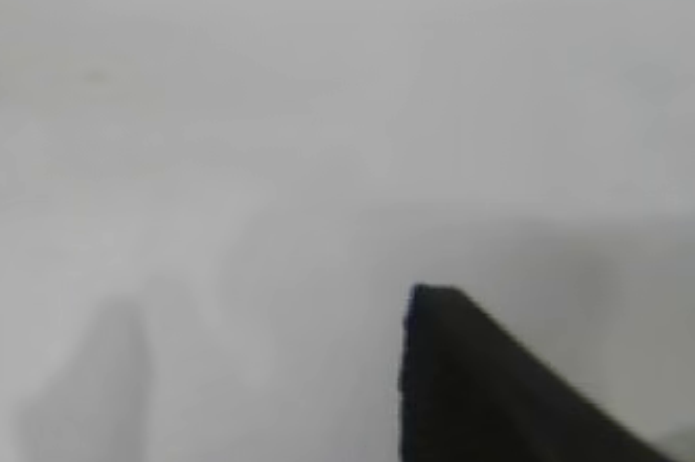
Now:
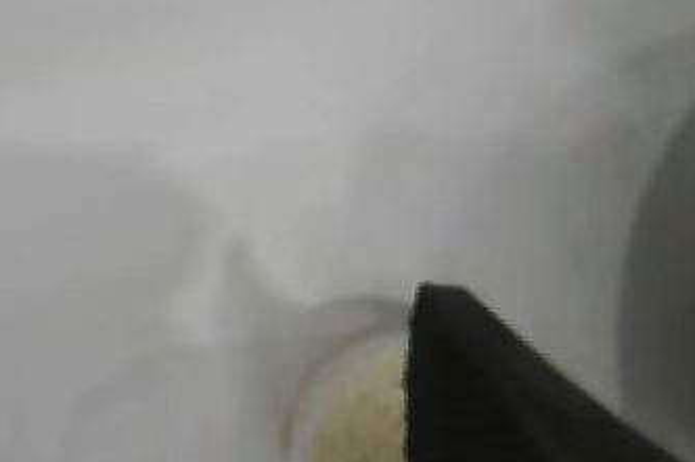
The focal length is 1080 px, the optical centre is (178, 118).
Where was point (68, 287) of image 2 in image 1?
out of view
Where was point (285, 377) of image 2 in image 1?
out of view
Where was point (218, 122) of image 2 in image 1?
out of view
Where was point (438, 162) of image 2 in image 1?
out of view
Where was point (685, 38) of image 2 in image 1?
out of view
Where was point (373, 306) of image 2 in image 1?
out of view
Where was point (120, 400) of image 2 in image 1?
out of view
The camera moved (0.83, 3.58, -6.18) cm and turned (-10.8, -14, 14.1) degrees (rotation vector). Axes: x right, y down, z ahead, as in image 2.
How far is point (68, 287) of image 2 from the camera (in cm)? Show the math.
In image 1: out of view, so can't triangulate
Depth by eye: about 29.0 cm
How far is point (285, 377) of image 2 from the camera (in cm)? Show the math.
In image 1: out of view, so can't triangulate
Depth by eye: about 28.5 cm
